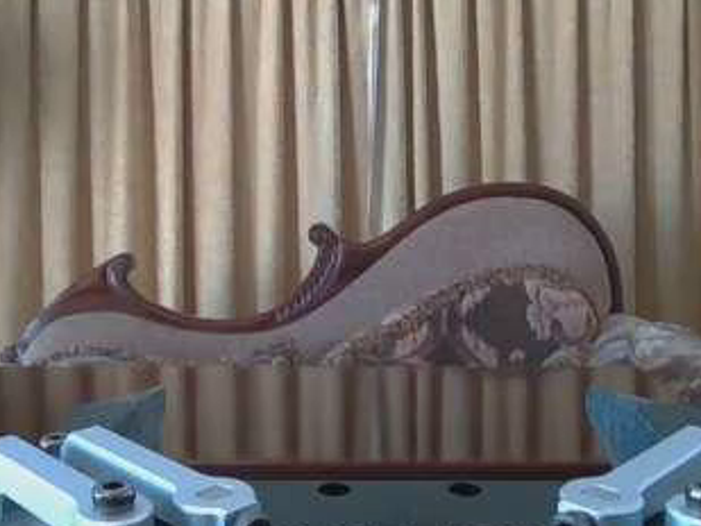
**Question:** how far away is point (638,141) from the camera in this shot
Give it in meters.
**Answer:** 2.98 m

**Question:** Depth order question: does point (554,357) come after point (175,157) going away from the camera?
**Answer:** no

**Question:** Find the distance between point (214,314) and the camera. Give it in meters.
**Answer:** 2.98 m

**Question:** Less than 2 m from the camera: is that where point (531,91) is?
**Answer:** no

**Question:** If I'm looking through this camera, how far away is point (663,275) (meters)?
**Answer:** 3.01 m

